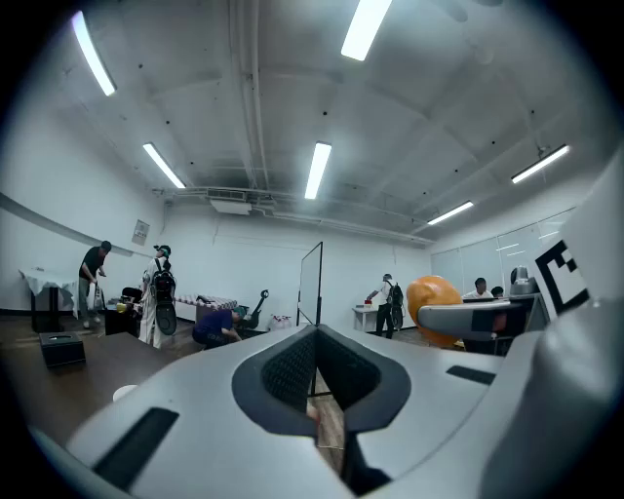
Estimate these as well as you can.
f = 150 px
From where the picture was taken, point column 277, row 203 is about 13.3 feet away.
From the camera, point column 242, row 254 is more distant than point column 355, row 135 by 4.8 feet.
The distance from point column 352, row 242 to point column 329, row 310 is 7.0 feet.
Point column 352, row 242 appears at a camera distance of 14.6 feet.
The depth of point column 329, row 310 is 12.8 feet.
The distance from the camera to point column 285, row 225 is 13.6 feet.
